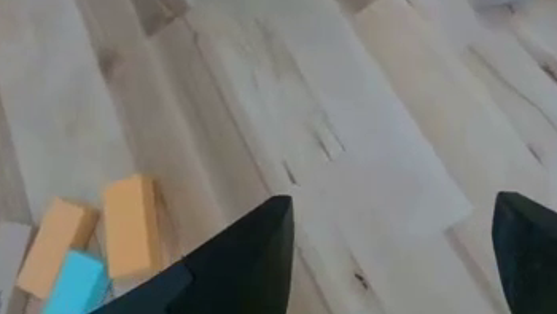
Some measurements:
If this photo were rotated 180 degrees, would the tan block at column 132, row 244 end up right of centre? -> yes
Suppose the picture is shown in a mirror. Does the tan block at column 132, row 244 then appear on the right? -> yes
